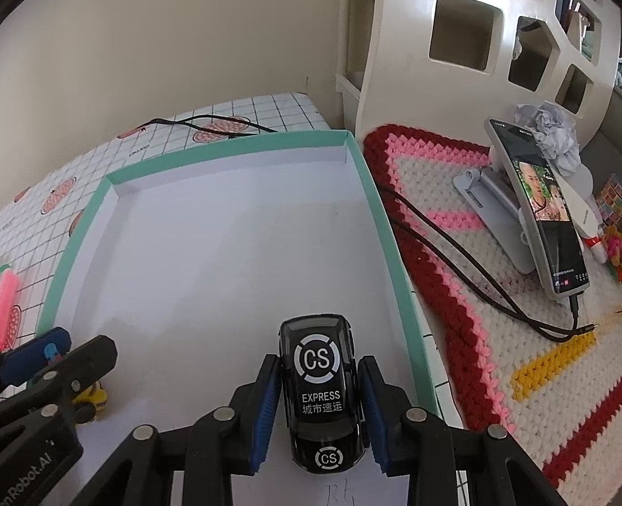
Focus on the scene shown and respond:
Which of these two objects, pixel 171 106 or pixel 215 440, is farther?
pixel 171 106

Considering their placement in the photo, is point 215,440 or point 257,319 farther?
point 257,319

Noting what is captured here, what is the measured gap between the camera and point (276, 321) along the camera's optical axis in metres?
0.143

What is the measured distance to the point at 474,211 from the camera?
0.219 meters

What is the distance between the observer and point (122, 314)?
0.480ft

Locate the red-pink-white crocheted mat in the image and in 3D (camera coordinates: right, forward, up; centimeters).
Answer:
(468, 321), at (9.5, 14.3, -3.9)

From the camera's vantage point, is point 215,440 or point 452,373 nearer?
point 215,440

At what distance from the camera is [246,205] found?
19.8 centimetres

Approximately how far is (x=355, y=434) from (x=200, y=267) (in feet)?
0.432

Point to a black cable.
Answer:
(469,261)

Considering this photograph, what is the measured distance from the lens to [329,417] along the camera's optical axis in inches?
3.46

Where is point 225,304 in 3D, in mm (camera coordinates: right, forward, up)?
(-49, 150, -28)

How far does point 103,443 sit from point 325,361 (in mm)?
142

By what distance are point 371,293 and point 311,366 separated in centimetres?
7.1

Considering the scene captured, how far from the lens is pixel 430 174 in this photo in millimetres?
233

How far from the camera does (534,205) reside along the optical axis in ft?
0.522

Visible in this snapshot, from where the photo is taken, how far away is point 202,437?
5.9cm

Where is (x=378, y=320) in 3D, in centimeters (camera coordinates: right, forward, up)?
(3.7, 14.4, -3.6)

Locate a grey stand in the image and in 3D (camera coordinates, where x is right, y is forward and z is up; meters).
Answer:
(497, 218), at (0.164, 0.204, 0.037)

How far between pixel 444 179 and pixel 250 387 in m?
0.239
